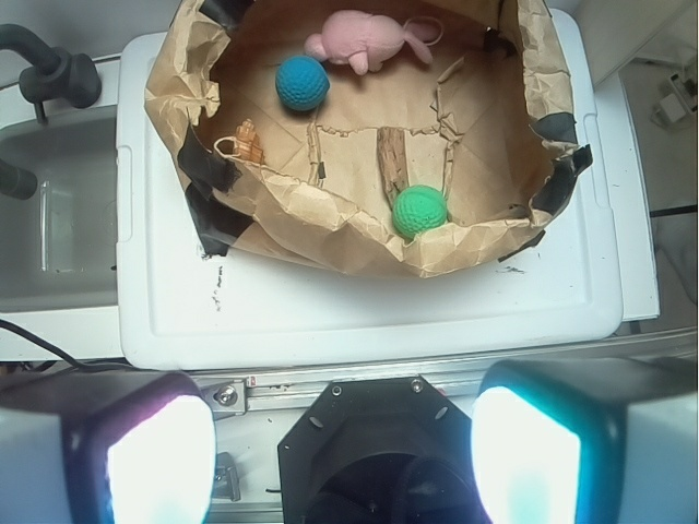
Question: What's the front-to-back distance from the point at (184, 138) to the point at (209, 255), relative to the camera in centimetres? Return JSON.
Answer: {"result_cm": 10.4}

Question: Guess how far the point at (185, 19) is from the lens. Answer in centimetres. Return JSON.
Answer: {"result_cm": 20.0}

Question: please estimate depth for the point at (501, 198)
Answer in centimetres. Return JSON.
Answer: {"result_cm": 27.8}

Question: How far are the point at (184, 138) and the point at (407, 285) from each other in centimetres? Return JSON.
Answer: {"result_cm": 19.7}

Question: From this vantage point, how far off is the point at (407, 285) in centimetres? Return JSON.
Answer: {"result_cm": 29.8}

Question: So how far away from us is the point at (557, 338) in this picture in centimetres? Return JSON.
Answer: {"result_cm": 29.6}

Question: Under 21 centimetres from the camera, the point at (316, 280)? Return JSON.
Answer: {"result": false}

